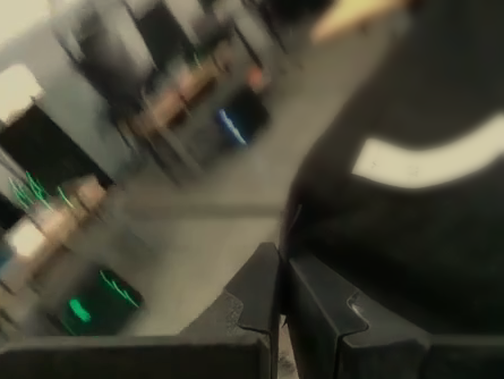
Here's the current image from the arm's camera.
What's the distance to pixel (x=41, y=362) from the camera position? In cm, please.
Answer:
4
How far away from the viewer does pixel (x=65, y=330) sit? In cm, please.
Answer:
227
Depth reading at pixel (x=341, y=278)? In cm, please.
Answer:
8
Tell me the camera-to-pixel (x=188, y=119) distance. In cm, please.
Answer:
371
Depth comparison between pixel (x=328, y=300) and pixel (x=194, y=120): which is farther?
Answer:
pixel (x=194, y=120)
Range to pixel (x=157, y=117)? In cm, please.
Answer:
359
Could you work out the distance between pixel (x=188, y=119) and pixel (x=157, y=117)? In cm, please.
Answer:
30
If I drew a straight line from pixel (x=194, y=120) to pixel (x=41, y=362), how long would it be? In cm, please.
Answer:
381
